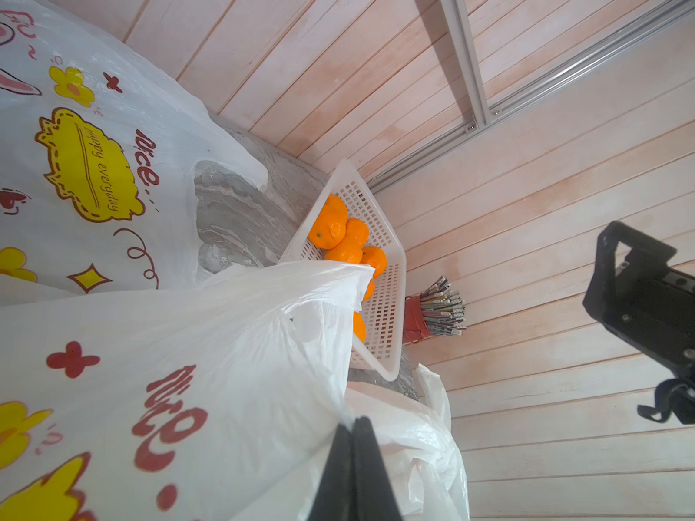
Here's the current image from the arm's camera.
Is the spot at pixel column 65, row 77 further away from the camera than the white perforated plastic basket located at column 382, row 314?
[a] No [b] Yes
[a]
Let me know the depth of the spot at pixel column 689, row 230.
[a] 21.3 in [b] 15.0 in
[a]
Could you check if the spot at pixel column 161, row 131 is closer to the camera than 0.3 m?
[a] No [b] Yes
[a]
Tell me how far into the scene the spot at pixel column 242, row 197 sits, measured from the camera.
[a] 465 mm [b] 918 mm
[a]
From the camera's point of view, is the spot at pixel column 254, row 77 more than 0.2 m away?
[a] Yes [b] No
[a]
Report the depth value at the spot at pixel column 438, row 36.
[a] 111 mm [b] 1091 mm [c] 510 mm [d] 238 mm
[c]
